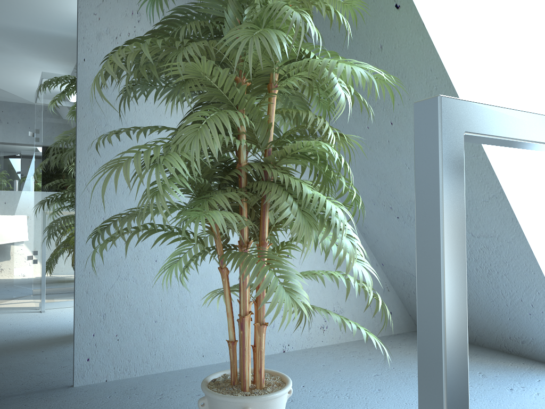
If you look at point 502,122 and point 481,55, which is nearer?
point 502,122

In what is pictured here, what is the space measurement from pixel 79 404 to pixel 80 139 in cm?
118

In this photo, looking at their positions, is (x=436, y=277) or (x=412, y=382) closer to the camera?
(x=436, y=277)

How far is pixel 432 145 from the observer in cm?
39

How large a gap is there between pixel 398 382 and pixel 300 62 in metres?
1.66

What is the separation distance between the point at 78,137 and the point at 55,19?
561 mm

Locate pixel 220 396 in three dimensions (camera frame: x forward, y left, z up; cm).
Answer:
(136, 15, -55)

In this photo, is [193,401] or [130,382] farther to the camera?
[130,382]

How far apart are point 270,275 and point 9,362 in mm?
1513

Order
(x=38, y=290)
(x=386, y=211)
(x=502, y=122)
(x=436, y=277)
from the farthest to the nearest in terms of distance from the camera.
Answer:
(x=386, y=211)
(x=38, y=290)
(x=502, y=122)
(x=436, y=277)

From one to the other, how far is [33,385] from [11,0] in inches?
68.4

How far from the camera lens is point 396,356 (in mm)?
2673

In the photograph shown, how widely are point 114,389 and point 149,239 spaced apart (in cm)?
71

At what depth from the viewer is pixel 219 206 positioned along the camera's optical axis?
1522mm

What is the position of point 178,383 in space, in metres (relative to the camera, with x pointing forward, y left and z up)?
(2.24, 0.45, -0.85)

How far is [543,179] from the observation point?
219cm

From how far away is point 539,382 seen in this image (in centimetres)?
222

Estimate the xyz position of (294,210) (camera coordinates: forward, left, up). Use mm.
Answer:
(1254, -59, -16)

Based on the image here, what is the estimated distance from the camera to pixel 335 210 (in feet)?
3.96

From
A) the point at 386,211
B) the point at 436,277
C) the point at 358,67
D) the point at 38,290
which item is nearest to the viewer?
the point at 436,277

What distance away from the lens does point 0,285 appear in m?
2.07

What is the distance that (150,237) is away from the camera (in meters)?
2.39

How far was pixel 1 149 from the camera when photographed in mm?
2092
